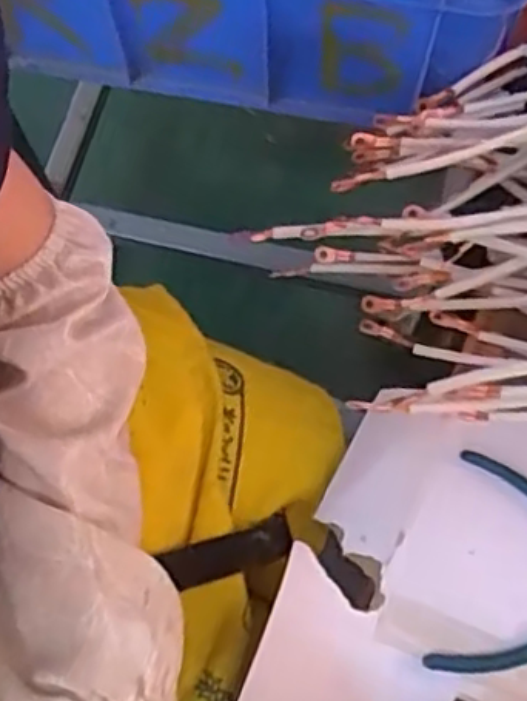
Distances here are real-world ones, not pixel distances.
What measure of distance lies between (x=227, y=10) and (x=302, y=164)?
943 mm

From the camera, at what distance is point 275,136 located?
5.027ft

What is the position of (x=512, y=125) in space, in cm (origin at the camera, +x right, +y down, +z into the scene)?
(16.0, -14.6, 55.6)

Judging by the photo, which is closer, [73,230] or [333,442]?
[73,230]

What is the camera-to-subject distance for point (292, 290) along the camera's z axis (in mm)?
1276

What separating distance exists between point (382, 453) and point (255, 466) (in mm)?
84

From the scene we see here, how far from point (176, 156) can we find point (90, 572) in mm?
1346

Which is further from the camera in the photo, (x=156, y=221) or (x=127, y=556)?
(x=156, y=221)

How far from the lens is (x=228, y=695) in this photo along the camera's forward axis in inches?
22.28

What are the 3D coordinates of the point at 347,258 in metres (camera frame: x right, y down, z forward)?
(0.061, -0.068, 0.634)

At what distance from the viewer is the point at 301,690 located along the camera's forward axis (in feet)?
1.714

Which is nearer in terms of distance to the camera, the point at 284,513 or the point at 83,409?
the point at 83,409

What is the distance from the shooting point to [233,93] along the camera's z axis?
2.308 ft

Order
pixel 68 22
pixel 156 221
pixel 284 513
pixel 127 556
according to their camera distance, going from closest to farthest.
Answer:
1. pixel 127 556
2. pixel 284 513
3. pixel 68 22
4. pixel 156 221

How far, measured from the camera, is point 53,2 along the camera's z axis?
64.8 centimetres

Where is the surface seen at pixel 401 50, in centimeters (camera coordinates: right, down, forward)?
(10.2, -22.3, 63.0)

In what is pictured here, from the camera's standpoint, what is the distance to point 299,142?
5.007 ft

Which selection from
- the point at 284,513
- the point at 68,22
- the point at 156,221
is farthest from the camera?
the point at 156,221

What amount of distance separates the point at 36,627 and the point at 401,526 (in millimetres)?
249

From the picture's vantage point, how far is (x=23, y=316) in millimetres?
377

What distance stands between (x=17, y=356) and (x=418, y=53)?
40.8 cm

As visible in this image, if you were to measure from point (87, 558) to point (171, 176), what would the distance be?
1.358 m

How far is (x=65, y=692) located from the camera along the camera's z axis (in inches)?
14.13
